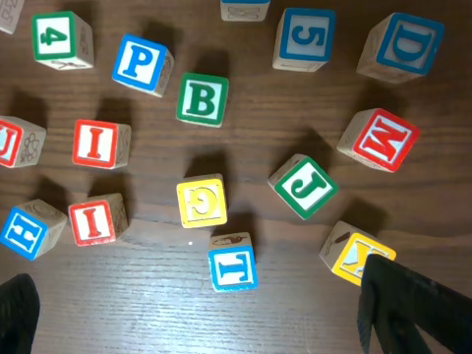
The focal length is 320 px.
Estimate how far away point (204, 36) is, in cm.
22.6
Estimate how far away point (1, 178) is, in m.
0.26
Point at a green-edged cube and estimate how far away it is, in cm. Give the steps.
Position in the image: (203, 99)
Endpoints: (198, 124), (206, 75)
Size in the image = sqrt((206 - 198)**2 + (124 - 75)**2) = 50 px
Physical size ~ 3.1 cm
Distance from the camera = focal length * physical size / size in the image = 320 * 3.1 / 50 = 19.8 cm
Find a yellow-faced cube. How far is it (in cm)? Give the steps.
Position in the image: (200, 190)
Endpoints: (198, 176), (205, 226)
Size in the image = sqrt((205 - 198)**2 + (226 - 176)**2) = 50 px
Physical size ~ 3.3 cm
Distance from the camera = focal length * physical size / size in the image = 320 * 3.3 / 50 = 21.1 cm
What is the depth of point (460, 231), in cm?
22.0
